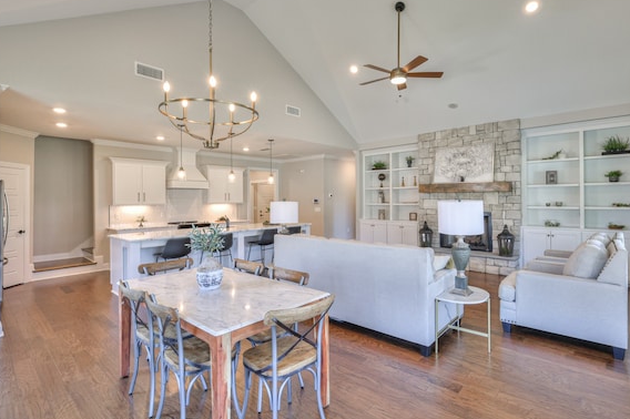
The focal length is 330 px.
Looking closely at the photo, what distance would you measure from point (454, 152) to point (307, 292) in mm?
5611

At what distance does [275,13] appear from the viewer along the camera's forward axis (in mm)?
5691

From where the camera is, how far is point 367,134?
815cm

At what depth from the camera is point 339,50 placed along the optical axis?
5.98 metres

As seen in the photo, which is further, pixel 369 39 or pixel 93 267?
pixel 93 267

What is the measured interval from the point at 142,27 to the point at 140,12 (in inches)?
7.0

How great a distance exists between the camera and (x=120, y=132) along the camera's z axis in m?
6.18

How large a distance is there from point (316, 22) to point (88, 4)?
3354 millimetres

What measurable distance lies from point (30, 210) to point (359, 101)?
6.55 meters

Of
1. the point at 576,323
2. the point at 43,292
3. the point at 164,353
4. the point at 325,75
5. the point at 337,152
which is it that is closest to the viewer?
the point at 164,353

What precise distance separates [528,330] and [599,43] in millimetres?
4120

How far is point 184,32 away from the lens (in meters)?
5.03

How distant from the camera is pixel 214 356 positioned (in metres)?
1.78

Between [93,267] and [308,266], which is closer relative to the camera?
[308,266]

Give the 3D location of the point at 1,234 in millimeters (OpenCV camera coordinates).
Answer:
(-4060, 320, 4408)

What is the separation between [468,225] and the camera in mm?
2920

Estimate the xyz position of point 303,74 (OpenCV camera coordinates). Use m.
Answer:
(-0.24, -2.80, 6.85)

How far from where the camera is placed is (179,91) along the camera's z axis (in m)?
5.09

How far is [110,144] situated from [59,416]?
6111mm

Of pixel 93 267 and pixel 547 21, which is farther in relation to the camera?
pixel 93 267

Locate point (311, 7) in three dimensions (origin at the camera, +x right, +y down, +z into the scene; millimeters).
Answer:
(-60, -3318, 5389)

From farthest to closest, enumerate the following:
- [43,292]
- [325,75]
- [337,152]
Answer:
1. [337,152]
2. [325,75]
3. [43,292]

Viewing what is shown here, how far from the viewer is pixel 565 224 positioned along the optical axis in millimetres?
6147
